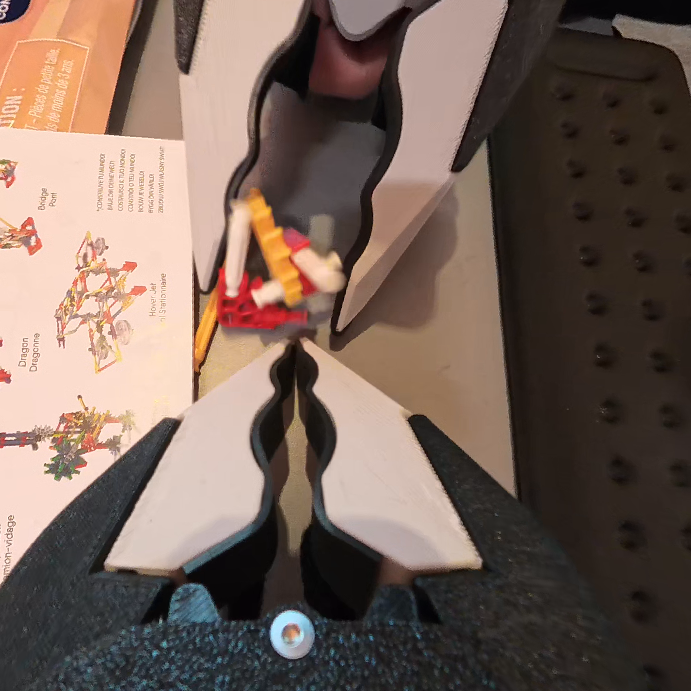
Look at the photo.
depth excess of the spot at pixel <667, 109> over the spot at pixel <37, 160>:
2.9 inches
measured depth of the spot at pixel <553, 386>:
6.4 inches
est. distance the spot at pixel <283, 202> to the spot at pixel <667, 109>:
7.5 inches
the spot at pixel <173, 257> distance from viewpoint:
6.0 inches
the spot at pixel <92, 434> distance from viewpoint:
4.8 inches
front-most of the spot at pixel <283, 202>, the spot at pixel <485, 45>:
The spot at pixel <485, 45>
